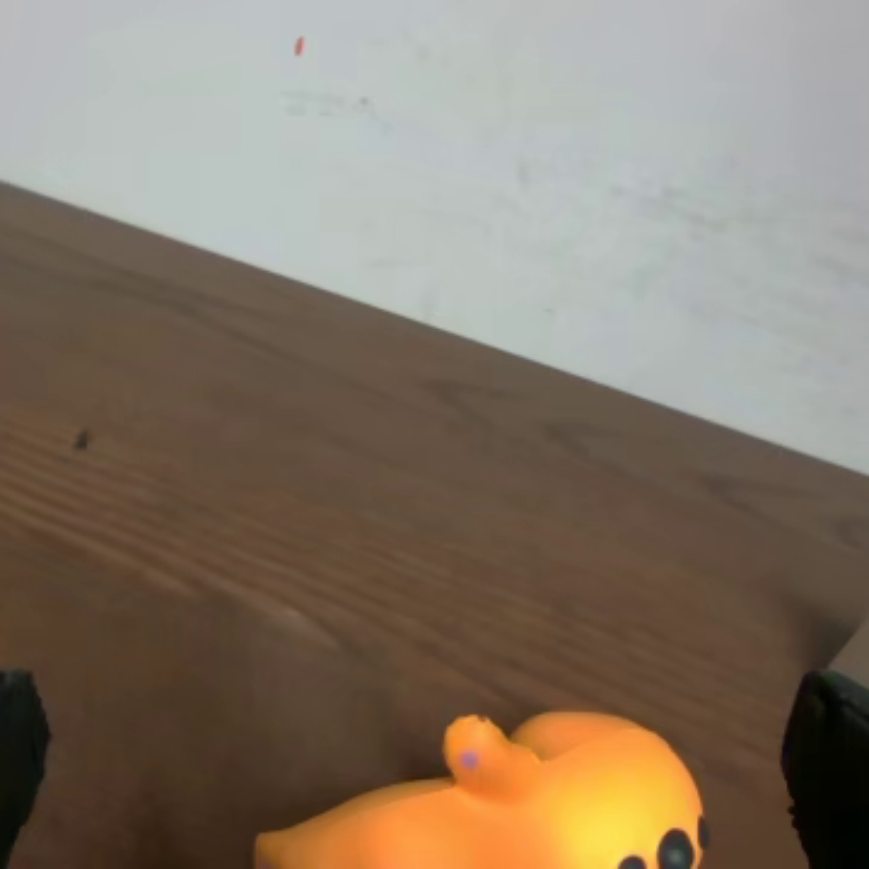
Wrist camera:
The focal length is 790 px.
aim check on the yellow toy, tolerance 2 inches
Return a boolean. Answer: False
Guess how far the yellow toy is from the lens. A rough figure will do. Say it as you would aloud. Answer: Eight inches.
